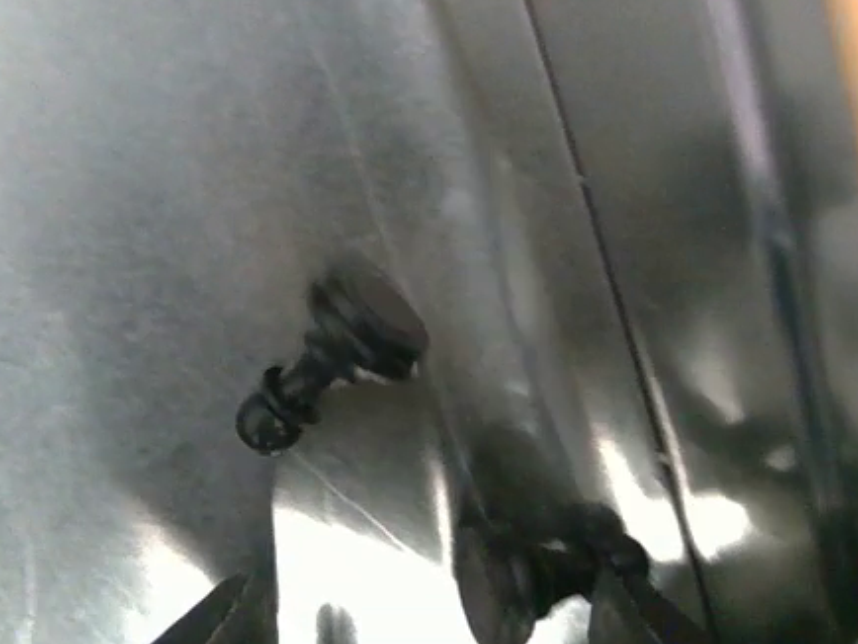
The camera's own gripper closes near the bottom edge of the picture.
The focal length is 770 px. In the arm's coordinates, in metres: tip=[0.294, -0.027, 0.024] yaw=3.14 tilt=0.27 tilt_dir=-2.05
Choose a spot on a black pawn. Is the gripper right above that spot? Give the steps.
Black pawn: at (366, 330)
Where the gripper would land: (423, 577)
Gap right in the picture ≈ -0.007 m
Gap up in the picture ≈ 0.035 m
Picture right, in the arm's axes = (cos(yaw), sin(yaw)) = (cos(3.14), sin(3.14)) = (-1.000, 0.002)
Picture up, in the arm's axes = (-sin(yaw), cos(yaw)) = (-0.002, -1.000)
Move = gap right × picture right + gap up × picture up = -0.007 × (-1.000, 0.002) + 0.035 × (-0.002, -1.000) = (0.007, -0.035) m
Target = tip + move = (0.294, -0.027) + (0.007, -0.035) = (0.301, -0.062) m
Length of the move = √(0.007² + (-0.035)²) = 0.036 m
Lined up (within 0.02 m)? 0.036 ≥ 0.02, so no
